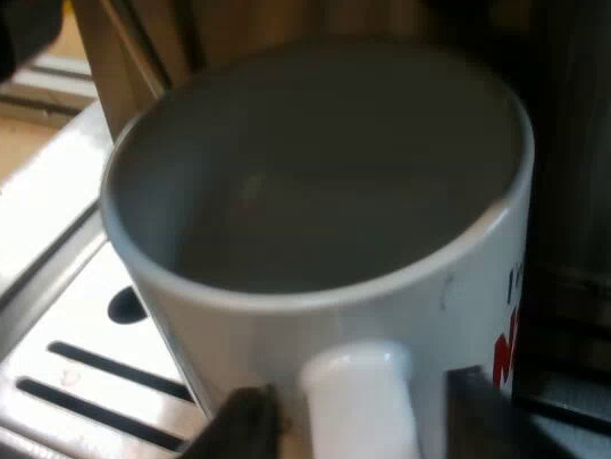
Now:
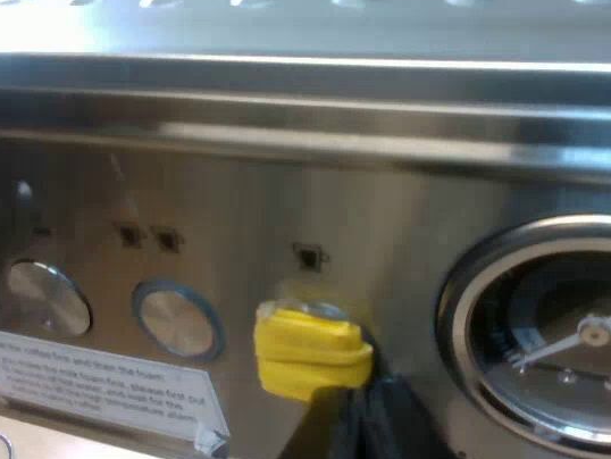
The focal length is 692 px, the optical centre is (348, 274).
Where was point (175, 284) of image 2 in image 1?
out of view
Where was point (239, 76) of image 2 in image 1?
out of view
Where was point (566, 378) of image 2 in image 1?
out of view
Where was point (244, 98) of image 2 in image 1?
out of view
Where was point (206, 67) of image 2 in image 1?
out of view
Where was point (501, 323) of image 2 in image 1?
out of view
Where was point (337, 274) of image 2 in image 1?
out of view
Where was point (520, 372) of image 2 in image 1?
out of view
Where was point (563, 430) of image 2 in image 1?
out of view
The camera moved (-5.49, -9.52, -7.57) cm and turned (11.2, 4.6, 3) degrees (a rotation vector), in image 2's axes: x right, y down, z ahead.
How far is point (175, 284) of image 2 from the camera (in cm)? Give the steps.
Match in image 1: out of view, so can't triangulate
Estimated depth: about 11.6 cm
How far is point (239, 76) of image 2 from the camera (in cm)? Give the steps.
Match in image 1: out of view, so can't triangulate
Estimated depth: about 9.3 cm
